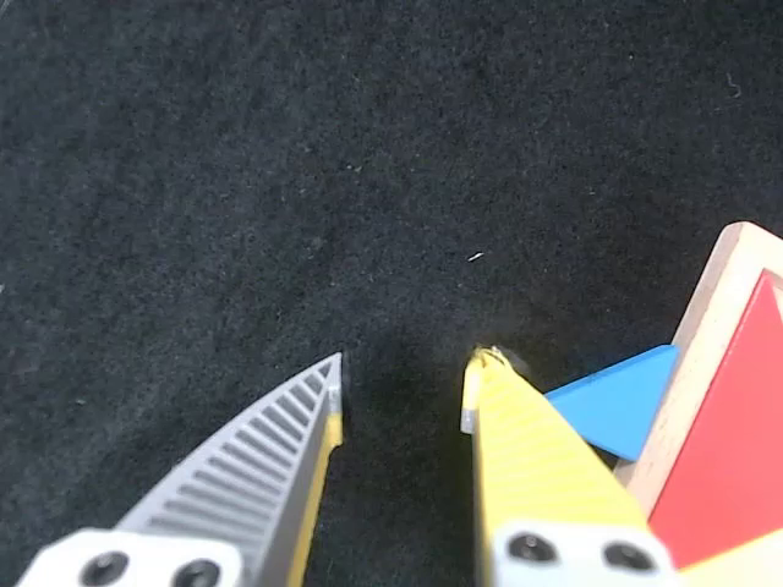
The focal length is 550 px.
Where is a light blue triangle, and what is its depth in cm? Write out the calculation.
Location: (613, 399)
Edges: (609, 367), (642, 446)
Apparent size = sqrt((642 - 609)**2 + (446 - 367)**2) = 86 px
Real size ~ 2.3 cm
Distance = focal length * real size / apparent size = 550 * 2.3 / 86 = 14.7 cm
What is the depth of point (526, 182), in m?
0.155
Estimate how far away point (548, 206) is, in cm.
15.5
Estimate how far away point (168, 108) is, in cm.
14.6
